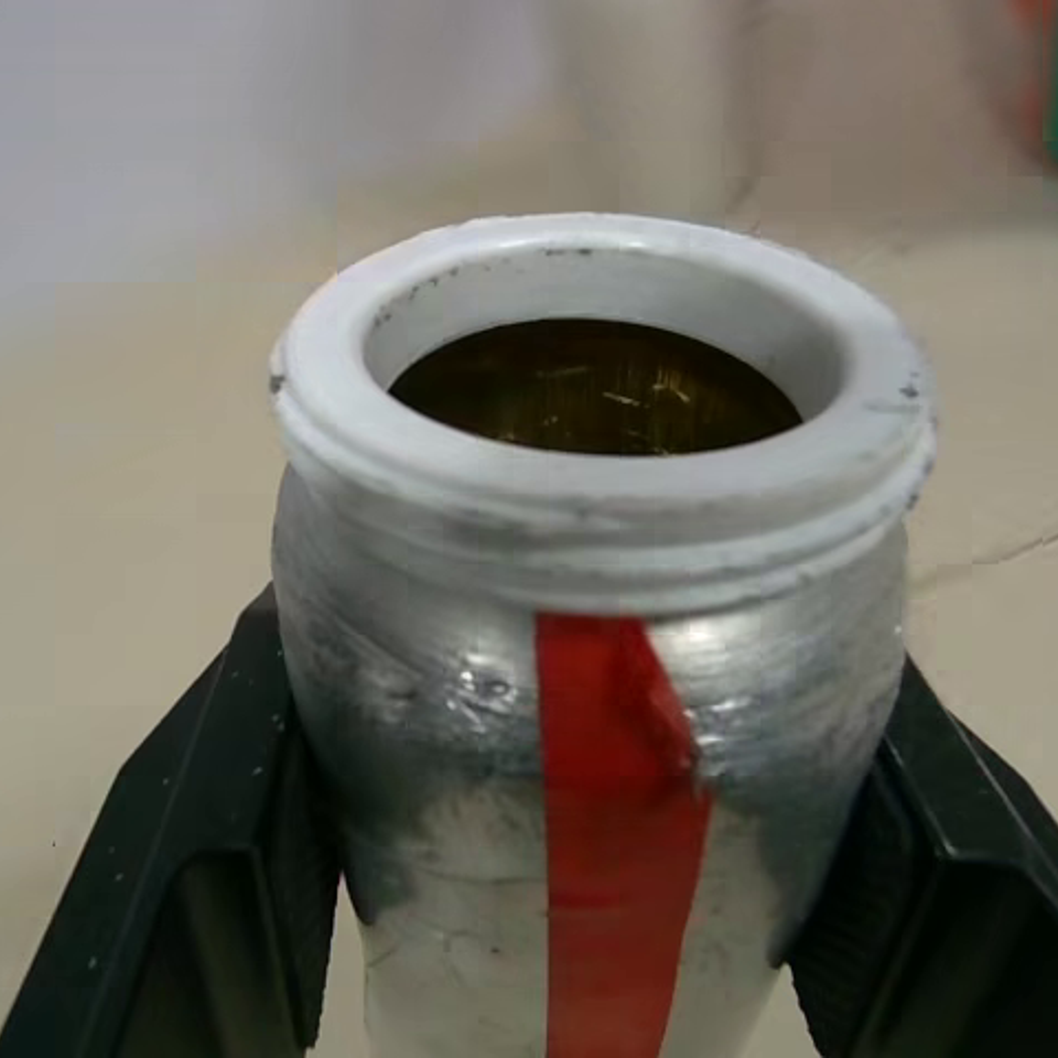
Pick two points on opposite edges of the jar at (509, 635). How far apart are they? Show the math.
Actual span ~ 4.4 cm
Opposite edges: (283, 635), (900, 635)
Span in the image = 900 - 283 = 617 px
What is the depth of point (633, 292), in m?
0.07
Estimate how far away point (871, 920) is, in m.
0.06
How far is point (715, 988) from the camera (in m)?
0.07
